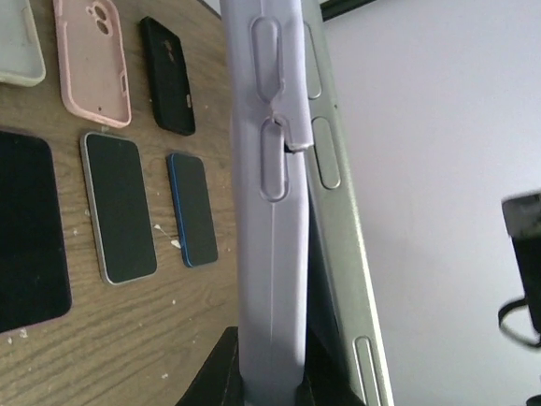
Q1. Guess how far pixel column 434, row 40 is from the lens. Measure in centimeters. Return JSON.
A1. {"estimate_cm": 76.0}

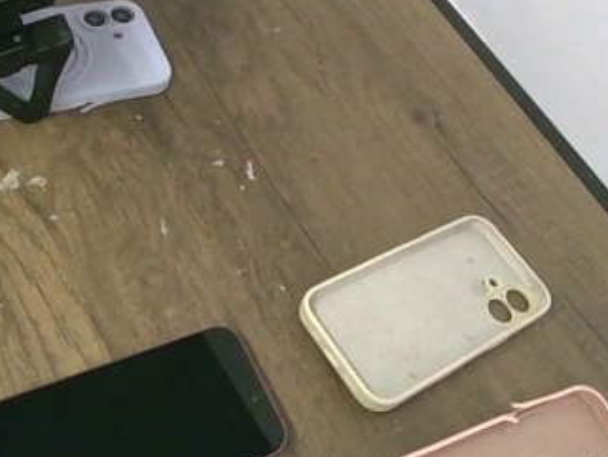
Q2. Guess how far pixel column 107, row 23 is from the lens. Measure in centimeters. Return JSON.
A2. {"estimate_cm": 46.3}

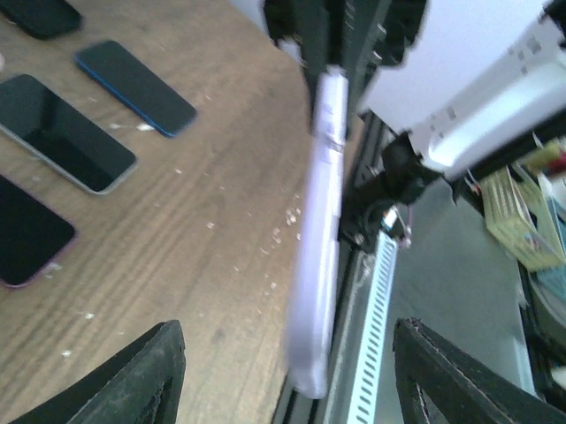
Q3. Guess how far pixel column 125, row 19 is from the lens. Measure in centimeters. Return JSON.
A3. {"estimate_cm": 49.8}

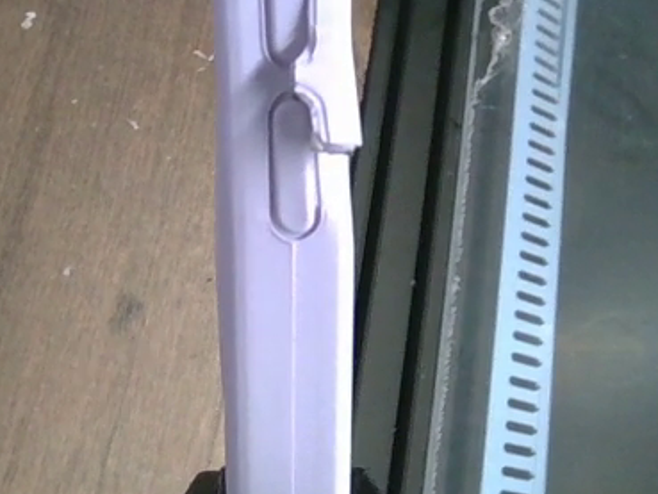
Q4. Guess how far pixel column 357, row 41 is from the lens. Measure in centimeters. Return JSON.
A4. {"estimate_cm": 36.0}

